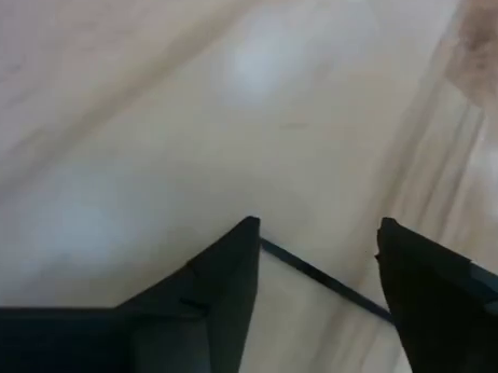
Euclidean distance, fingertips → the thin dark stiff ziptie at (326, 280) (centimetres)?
1.6 centimetres
